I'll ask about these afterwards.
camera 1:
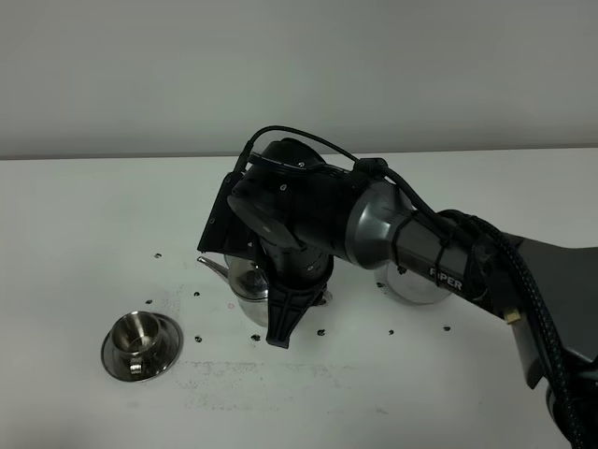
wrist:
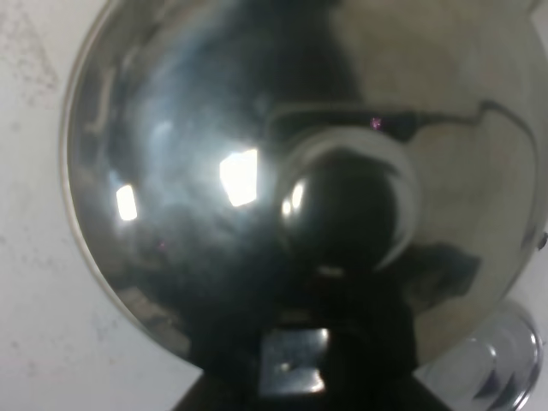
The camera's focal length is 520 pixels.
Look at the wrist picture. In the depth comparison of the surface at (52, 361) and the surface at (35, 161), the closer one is the surface at (35, 161).
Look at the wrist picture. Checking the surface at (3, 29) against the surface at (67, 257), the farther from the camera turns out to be the surface at (67, 257).
